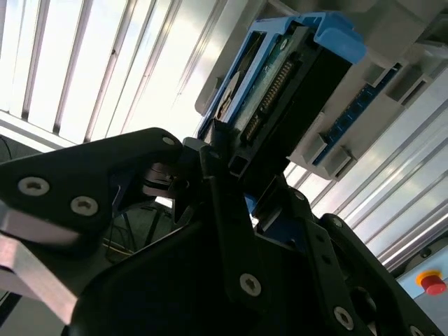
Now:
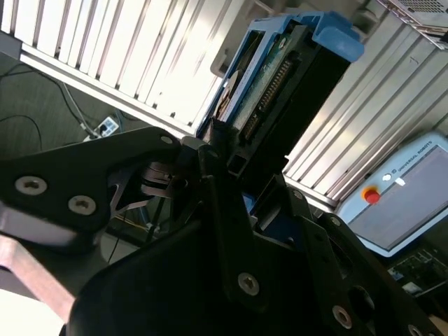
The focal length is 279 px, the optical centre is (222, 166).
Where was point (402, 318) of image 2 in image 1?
on the gripper
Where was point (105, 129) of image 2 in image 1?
hidden
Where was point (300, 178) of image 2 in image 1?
hidden
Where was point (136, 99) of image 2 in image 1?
hidden
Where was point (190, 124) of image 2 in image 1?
hidden
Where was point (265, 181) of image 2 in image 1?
moved
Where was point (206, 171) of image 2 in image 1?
on the gripper
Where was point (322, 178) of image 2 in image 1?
hidden
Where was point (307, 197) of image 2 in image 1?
hidden
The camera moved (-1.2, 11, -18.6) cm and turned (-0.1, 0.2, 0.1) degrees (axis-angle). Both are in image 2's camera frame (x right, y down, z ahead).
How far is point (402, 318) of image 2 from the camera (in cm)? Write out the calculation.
In image 1: it moves with the camera, so can't triangulate
Estimated depth ≈ 8.1 cm
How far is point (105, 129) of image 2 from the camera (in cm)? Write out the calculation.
In image 1: hidden, so can't triangulate
Estimated depth ≈ 149.2 cm
